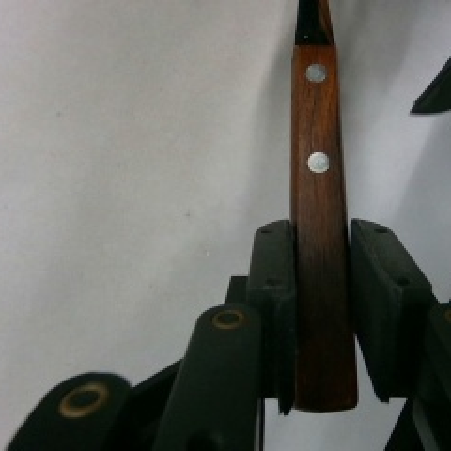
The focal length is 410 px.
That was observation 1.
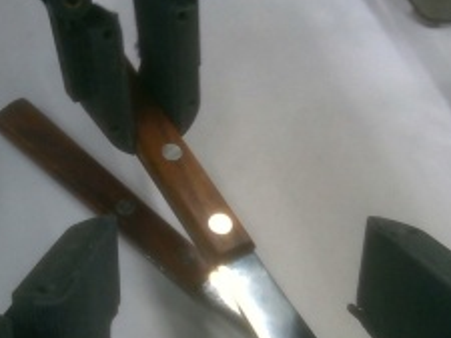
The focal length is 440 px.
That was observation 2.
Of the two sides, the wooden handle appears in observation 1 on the right.
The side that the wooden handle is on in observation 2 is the left.
